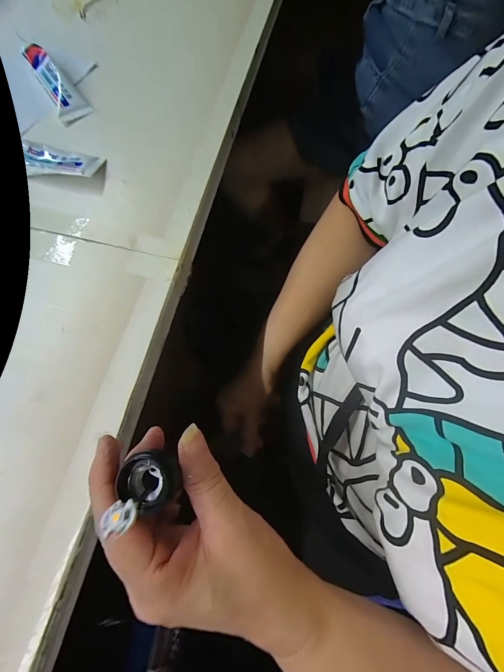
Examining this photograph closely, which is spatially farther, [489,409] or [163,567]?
[489,409]

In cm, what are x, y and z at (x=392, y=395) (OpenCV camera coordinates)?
(9.3, 3.9, 20.1)

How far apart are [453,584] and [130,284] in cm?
30.3

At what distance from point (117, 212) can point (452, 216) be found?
0.28 m

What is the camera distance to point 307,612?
0.15 meters

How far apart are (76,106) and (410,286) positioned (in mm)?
398

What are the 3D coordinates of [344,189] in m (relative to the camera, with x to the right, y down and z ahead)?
(0.096, -0.152, 0.316)

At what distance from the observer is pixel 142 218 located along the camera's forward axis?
300 mm

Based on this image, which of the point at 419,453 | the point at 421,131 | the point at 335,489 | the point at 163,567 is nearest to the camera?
the point at 163,567

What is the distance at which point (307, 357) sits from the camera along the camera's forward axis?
1.039 ft

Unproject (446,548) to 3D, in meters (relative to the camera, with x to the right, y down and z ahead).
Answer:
(0.098, 0.107, 0.153)

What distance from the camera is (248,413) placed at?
1.216 ft

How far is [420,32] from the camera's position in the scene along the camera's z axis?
49.9cm

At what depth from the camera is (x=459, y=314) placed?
17.4 cm

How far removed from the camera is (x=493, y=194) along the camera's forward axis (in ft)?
0.51

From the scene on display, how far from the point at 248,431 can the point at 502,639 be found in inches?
10.27

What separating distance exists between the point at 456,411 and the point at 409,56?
0.65 meters

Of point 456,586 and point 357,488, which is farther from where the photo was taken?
point 357,488

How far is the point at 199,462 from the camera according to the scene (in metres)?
0.16

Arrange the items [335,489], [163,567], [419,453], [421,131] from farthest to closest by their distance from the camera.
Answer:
1. [335,489]
2. [421,131]
3. [419,453]
4. [163,567]

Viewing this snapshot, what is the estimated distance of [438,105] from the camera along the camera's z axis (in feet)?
0.76

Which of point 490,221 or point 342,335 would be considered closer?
point 490,221

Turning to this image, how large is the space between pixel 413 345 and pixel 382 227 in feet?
0.50
